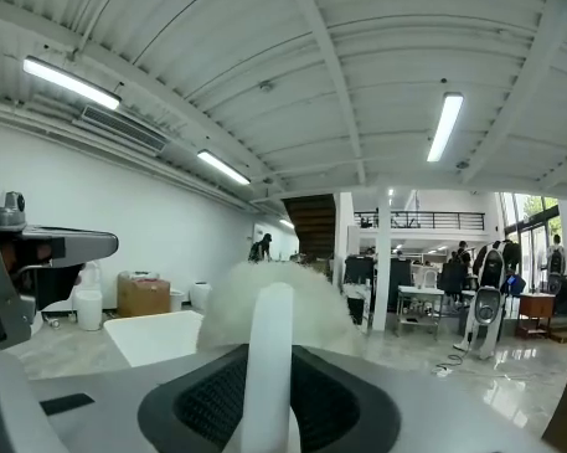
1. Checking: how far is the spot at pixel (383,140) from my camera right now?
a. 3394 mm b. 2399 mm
b.
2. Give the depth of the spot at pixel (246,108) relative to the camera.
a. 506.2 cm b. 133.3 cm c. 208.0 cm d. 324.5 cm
c.
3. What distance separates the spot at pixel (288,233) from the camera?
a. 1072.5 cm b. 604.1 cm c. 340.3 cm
b.
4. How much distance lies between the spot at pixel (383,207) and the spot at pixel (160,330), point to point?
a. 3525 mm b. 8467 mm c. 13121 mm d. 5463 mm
a.
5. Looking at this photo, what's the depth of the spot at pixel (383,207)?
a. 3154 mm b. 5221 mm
a.
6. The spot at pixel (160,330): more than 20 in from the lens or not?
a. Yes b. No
a.
